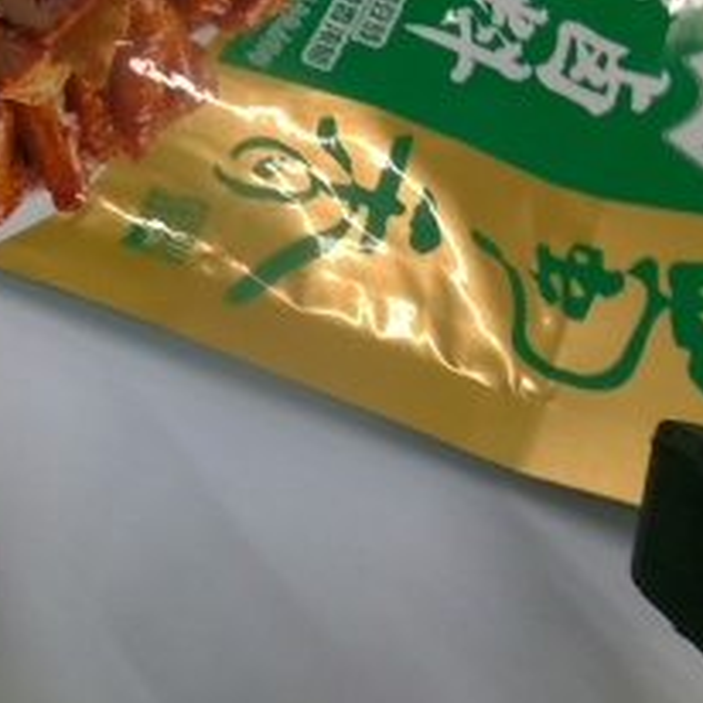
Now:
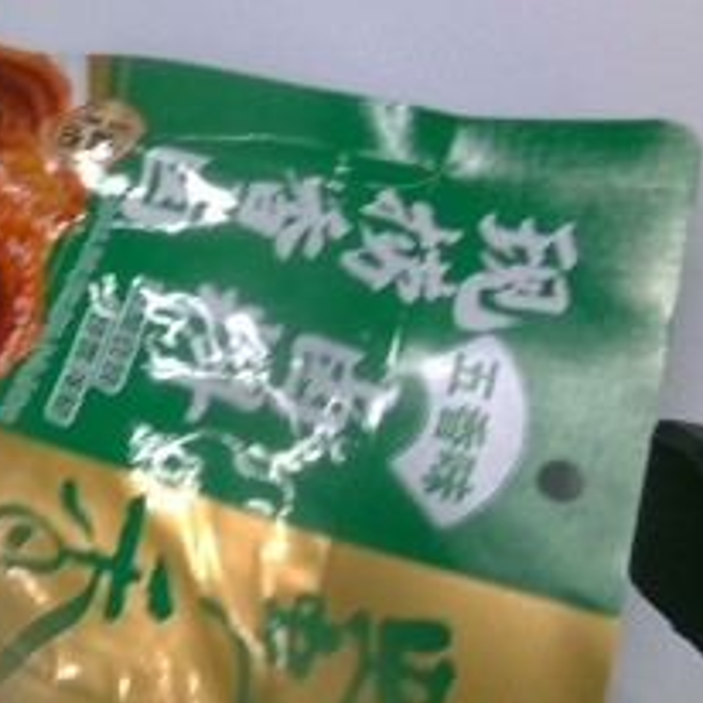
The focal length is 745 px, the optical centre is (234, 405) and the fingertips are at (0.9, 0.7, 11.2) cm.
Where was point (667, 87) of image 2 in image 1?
out of view
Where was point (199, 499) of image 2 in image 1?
[465, 148]
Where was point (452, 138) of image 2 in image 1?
out of view
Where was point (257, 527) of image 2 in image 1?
[525, 180]
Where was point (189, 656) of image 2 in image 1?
[458, 286]
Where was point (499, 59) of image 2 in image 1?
out of view
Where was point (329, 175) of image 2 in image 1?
out of view
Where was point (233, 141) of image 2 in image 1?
out of view
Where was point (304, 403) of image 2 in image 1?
[570, 81]
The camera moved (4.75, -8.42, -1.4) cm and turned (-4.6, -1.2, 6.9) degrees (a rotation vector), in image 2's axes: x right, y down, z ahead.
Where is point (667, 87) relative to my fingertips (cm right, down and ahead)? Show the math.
In image 1: out of view, so can't triangulate
Depth by eye ≈ 17.9 cm
Right of the camera = (x − centre x) × depth / focal length = (667 − 234) × 17.9 / 745 = 10.4 cm
Down from the camera = (y − centre y) × depth / focal length = (87 − 405) × 17.9 / 745 = -7.6 cm
Offset = (right, down, depth) − fingertips = (10.4, -7.6, 17.9) − (0.9, 0.7, 11.2) = (9.5, -8.3, 6.7) cm
Would the fingertips close on that exact spot? no
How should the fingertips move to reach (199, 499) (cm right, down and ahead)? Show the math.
In image 1: (465, 148)
Lens distortion: small
Without the rotation = (465, 148) rotated by (4.6, 1.2, -6.9) degrees = (453, 49)
Parallax in y = 49 − 499 = -450 px
Pixels from centre = 49 − 405 = -356 px
Depth = (focal length × move down − pixels from centre × move ahead) / parallax = (745 × (-8.42) − (-356) × (-1.4)) / (-450) = (-6272.9 − 498.4) / (-450) = -6771.3 / (-450) = 15.0 cm
Right of the camera = (x − centre x) × depth / focal length = (199 − 234) × 15.0 / 745 = -0.7 cm
Down from the camera = (y − centre y) × depth / focal length = (499 − 405) × 15.0 / 745 = 1.9 cm
Offset = (right, down, depth) − fingertips = (-0.7, 1.9, 15.0) − (0.9, 0.7, 11.2) = (-1.6, 1.2, 3.8) cm
Would the fingertips close on that exact spot? no
